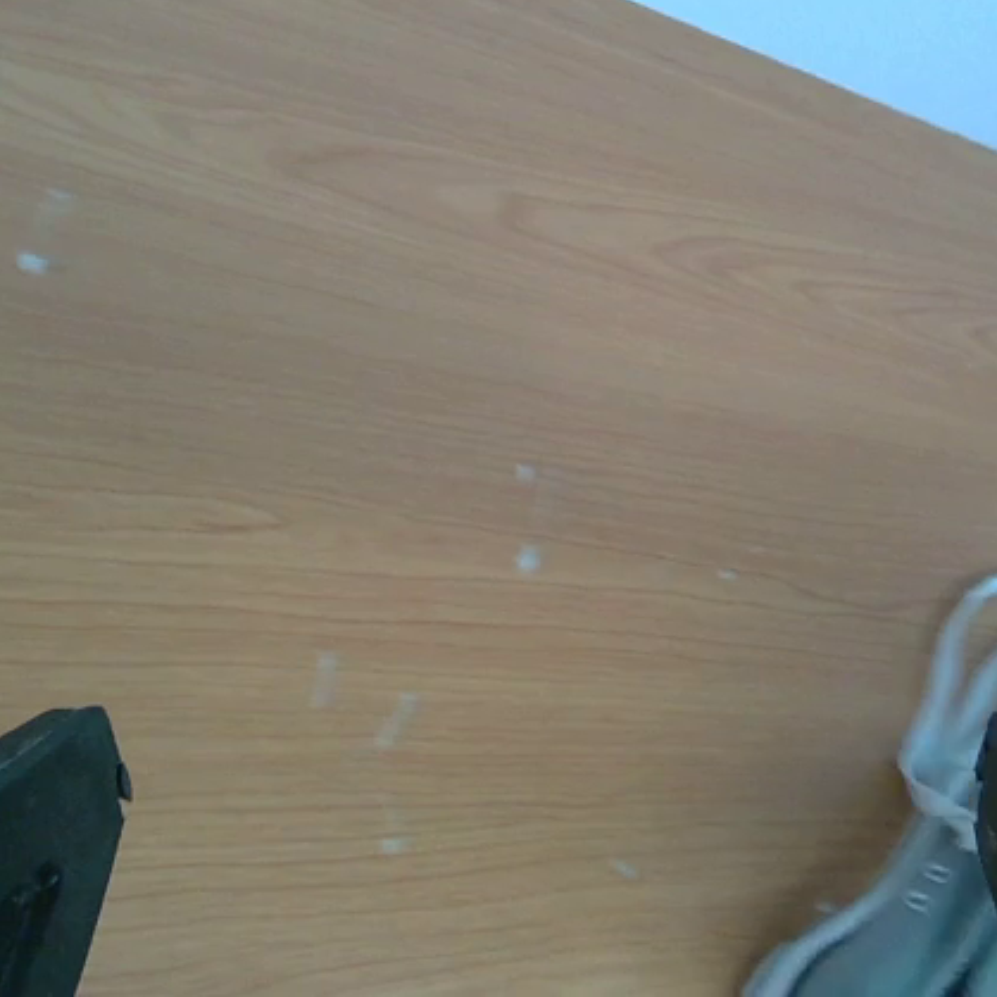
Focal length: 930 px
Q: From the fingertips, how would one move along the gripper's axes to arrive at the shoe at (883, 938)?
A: The fingertips need to go 0.124 m to the right, 0.240 m down and 0.158 m forward.
